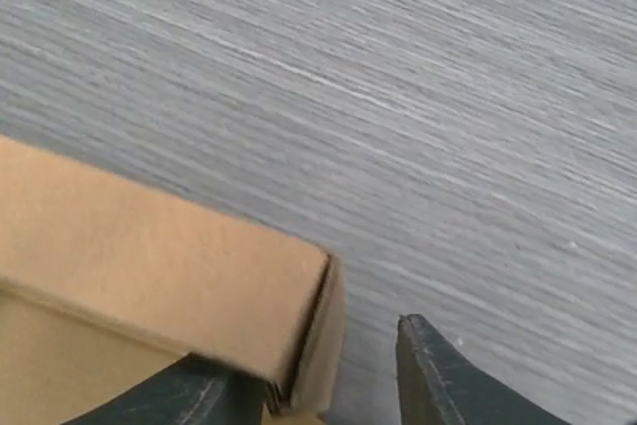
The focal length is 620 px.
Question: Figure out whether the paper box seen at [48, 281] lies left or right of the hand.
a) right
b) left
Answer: b

